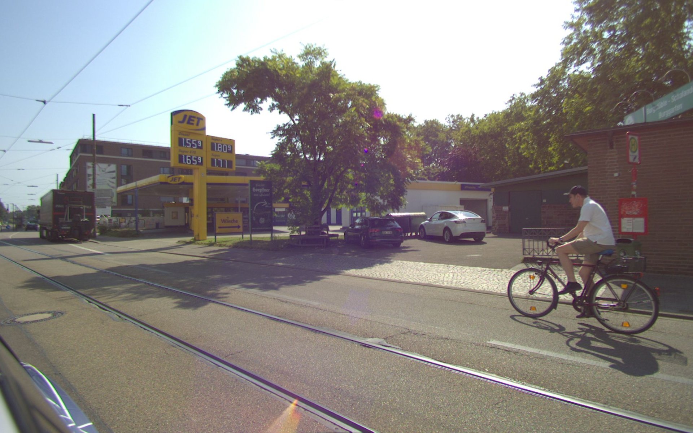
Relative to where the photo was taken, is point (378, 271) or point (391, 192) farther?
point (391, 192)

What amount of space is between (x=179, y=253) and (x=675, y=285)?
17.6 metres

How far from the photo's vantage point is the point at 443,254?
1339 cm

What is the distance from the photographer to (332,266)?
11457 millimetres

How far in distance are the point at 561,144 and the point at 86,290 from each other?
2966 cm

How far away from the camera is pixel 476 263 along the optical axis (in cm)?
1081

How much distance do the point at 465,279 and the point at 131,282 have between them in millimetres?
8295

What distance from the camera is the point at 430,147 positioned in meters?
19.4

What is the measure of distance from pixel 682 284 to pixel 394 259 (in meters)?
8.65

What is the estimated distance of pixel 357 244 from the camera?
17.3 m

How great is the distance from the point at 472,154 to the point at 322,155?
29668mm

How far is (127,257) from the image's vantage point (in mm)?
15612

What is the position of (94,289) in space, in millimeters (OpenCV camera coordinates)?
(-5545, 1631, 8108)

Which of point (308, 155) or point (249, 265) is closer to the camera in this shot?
point (249, 265)

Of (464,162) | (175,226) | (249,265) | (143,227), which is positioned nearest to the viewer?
(249,265)

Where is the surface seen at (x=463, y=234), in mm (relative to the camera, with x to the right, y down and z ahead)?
(5850, 869, 17251)

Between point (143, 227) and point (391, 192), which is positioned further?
point (143, 227)

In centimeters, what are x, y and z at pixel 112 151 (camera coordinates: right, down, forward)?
(-4705, -1276, 7398)

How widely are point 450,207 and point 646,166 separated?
77.6ft

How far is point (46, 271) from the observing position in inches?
443

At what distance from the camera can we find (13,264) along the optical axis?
13841 millimetres

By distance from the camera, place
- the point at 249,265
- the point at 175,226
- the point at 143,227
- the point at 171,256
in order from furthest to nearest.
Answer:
the point at 143,227 → the point at 175,226 → the point at 171,256 → the point at 249,265

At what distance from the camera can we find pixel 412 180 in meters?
17.4
